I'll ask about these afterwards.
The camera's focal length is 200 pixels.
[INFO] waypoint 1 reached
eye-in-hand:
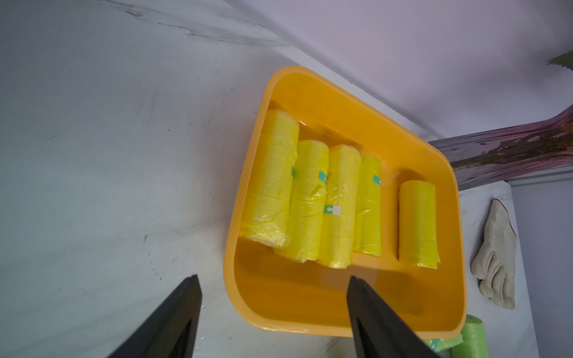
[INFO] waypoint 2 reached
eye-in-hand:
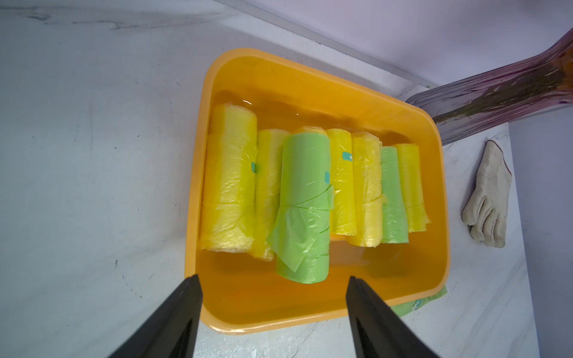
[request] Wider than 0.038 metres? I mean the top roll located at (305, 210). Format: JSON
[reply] {"result": true}
